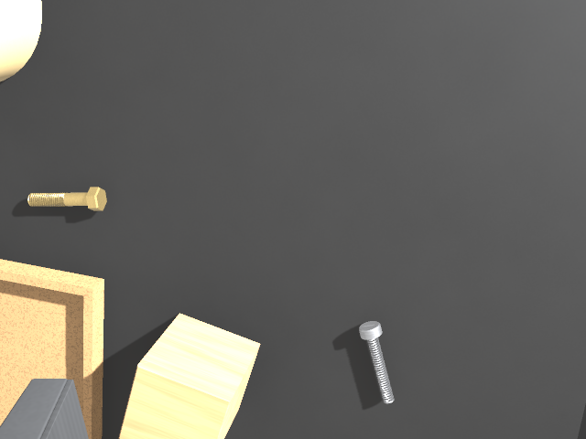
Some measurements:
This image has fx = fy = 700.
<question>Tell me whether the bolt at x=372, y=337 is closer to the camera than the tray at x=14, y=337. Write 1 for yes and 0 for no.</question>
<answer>1</answer>
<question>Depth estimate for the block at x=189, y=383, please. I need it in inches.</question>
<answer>I'd estimate 10.8 inches.</answer>
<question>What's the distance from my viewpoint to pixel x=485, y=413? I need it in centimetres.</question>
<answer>The camera is 30.4 centimetres from pixel x=485, y=413.</answer>
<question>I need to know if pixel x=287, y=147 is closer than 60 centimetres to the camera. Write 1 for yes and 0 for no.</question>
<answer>1</answer>
